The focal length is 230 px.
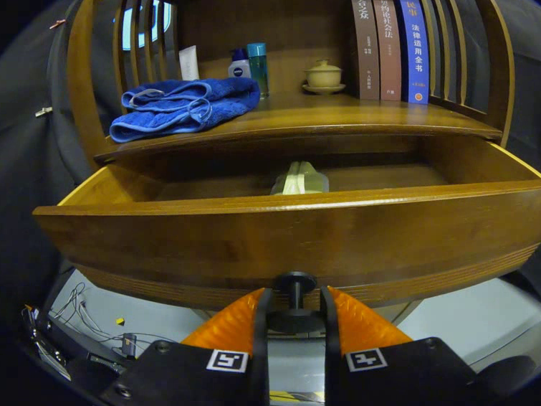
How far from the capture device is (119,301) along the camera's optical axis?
93.0cm

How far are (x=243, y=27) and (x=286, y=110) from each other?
35.3 cm

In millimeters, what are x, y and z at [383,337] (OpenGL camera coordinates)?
(45, -65, -74)

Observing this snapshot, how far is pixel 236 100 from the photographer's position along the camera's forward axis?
0.301 m

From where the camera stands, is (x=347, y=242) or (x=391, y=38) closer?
(x=347, y=242)

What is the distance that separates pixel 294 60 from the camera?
0.445 metres

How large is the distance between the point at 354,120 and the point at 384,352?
232 mm

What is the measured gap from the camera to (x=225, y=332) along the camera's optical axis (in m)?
0.089

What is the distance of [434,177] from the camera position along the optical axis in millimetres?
297

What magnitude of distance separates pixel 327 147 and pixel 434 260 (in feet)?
0.987

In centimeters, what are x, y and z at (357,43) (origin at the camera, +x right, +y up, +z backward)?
(13.3, 30.3, -28.0)

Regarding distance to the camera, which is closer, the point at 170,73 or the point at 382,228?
the point at 382,228

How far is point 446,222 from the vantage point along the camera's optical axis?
0.110m

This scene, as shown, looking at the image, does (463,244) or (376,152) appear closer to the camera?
(463,244)

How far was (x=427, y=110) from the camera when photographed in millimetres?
254

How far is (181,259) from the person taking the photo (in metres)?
0.146

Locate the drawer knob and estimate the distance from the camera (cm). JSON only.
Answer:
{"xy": [295, 283], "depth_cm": 13.7}

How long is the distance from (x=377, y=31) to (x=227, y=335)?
47.2 cm
